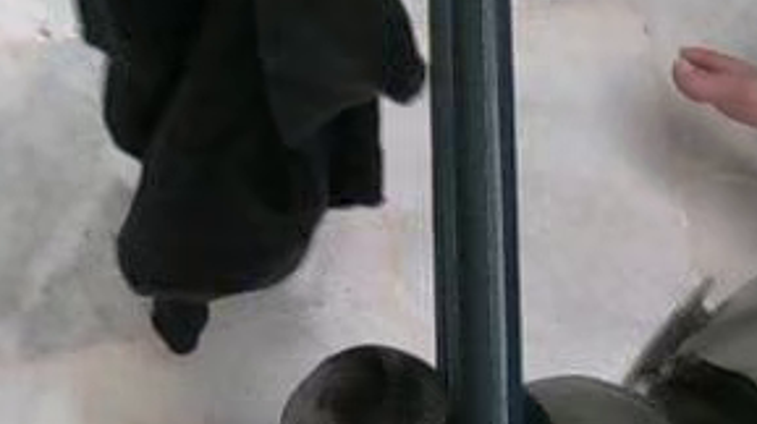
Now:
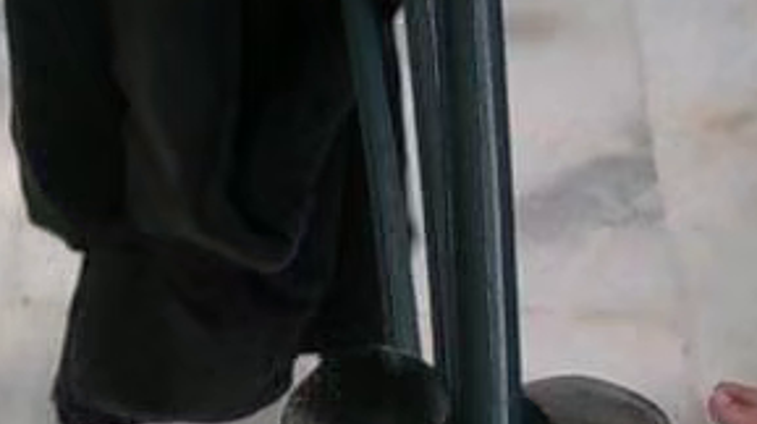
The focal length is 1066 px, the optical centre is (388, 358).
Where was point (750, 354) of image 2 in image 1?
[713, 30]
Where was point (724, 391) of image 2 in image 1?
[687, 58]
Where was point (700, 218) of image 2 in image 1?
out of view
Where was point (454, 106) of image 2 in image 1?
on the gripper
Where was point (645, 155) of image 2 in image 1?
out of view
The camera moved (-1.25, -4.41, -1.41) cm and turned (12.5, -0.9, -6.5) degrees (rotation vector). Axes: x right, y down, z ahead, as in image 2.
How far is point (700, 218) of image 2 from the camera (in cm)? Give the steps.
Match in image 1: out of view, so can't triangulate
Estimated depth: about 102.4 cm
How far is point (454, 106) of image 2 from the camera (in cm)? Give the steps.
Match in image 1: it moves with the camera, so can't triangulate
Estimated depth: about 8.0 cm
